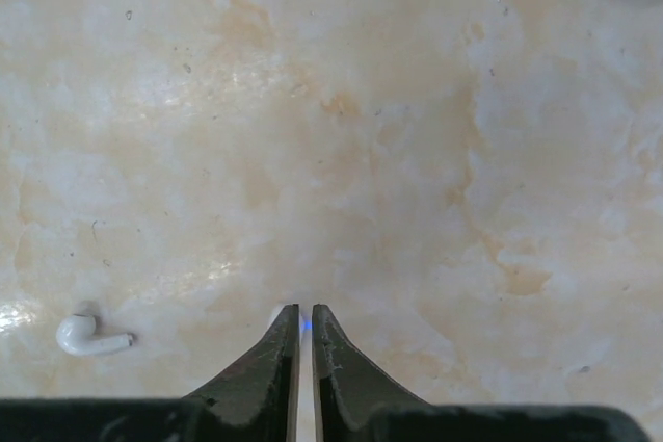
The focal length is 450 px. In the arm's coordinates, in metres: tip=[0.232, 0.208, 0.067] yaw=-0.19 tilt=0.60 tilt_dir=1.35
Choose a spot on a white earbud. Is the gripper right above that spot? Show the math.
White earbud: pixel (74, 335)
Going straight down, the gripper lands at: (306, 266)
Error right in the picture ~ -0.102 m
Error up in the picture ~ -0.030 m
Picture right, in the arm's axes = (cos(yaw), sin(yaw)) = (cos(-0.19), sin(-0.19)) = (0.982, -0.189)
Picture up, in the arm's axes = (-sin(yaw), cos(yaw)) = (0.189, 0.982)
Move = error right * picture right + error up * picture up = -0.102 * (0.982, -0.189) + (-0.030) * (0.189, 0.982) = (-0.106, -0.010) m
New position = tip + move = (0.232, 0.208) + (-0.106, -0.010) = (0.126, 0.198) m
Length of the move = sqrt((-0.106)**2 + (-0.010)**2) = 0.106 m
Lined up (within 0.02 m)? 0.106 >= 0.02, so no
